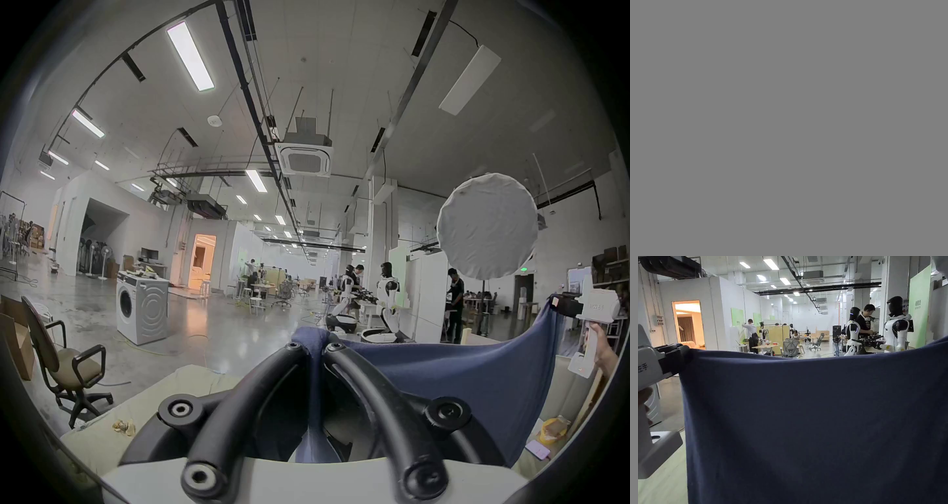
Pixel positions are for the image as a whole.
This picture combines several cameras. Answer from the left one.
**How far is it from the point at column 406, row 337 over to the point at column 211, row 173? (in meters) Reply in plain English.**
Measured point to point, the point at column 406, row 337 and the point at column 211, row 173 are 6.613 meters apart.

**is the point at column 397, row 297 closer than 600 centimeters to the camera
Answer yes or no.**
yes

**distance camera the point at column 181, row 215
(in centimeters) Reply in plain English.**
The estimated depth of the point at column 181, row 215 from the camera is 602.3 centimeters.

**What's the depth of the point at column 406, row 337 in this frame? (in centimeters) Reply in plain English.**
The point at column 406, row 337 is at a depth of 351.4 centimeters.

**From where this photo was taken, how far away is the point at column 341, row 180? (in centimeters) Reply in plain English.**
The camera sees the point at column 341, row 180 at a depth of 689.0 centimeters.

